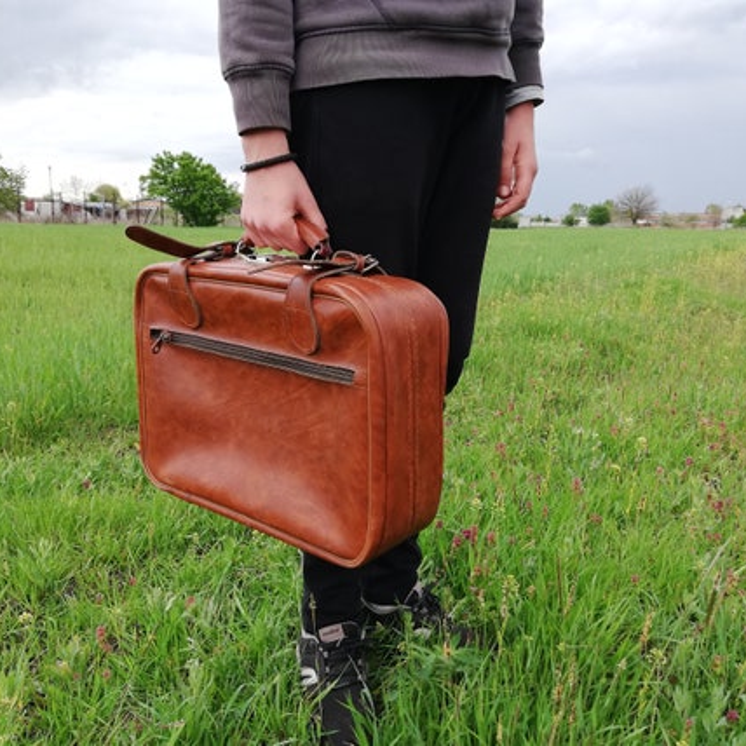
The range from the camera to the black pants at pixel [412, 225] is 115.8 cm.
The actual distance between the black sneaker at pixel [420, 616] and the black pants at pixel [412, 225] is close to 63.1 cm.
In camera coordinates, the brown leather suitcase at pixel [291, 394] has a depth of 106.7 cm.
